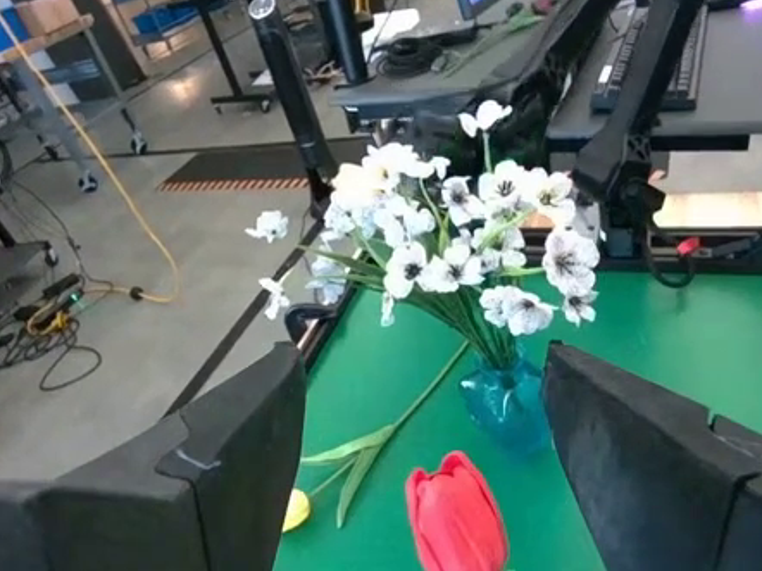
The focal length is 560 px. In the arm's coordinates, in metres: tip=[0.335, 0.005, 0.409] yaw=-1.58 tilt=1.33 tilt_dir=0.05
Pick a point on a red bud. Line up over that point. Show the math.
Red bud: at (457, 514)
Spot straight below the gripper: below the image
Offset right in the image: about -0.005 m
Offset up in the image: about 0.029 m
Image right, in the arm's axes = (cos(yaw), sin(yaw)) = (cos(-1.58), sin(-1.58)) = (-0.009, -1.000)
Image up, in the arm's axes = (-sin(yaw), cos(yaw)) = (1.000, -0.009)
Move = offset right * image right + offset up * image up = -0.005 * (-0.009, -1.000) + 0.029 * (1.000, -0.009) = (0.029, 0.005) m
Goal = tip + move = (0.335, 0.005) + (0.029, 0.005) = (0.364, 0.010) m
Distance to move = sqrt(0.029^2 + 0.005^2) = 0.029 m
Lined up before moving (within 0.02 m)? 0.029 >= 0.02, so no
